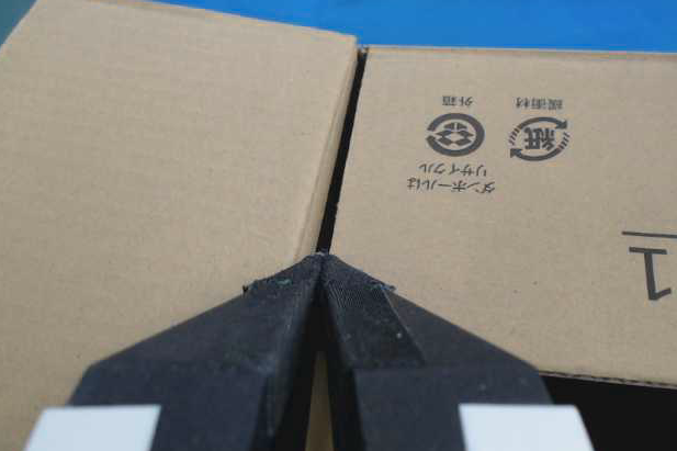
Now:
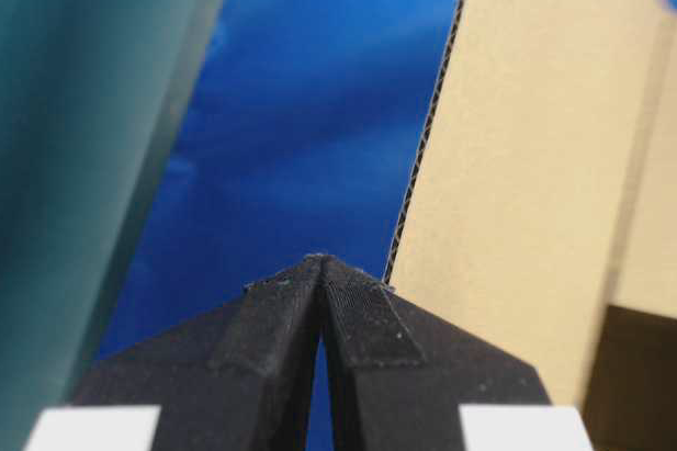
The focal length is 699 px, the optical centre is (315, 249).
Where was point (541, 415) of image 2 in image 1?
on the gripper
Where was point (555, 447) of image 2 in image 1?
on the gripper
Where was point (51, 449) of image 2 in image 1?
on the gripper
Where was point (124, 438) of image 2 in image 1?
on the gripper
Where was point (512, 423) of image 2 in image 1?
on the gripper
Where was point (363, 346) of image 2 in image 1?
on the gripper
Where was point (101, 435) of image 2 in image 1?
on the gripper
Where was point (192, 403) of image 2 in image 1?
on the gripper
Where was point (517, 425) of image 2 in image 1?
on the gripper
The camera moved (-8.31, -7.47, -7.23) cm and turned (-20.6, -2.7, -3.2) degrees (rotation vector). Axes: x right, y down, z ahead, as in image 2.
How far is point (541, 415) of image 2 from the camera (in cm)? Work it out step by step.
Match in image 1: it moves with the camera, so can't triangulate
Estimated depth ≈ 7.1 cm
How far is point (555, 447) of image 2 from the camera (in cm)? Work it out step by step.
Match in image 1: it moves with the camera, so can't triangulate
Estimated depth ≈ 6.8 cm
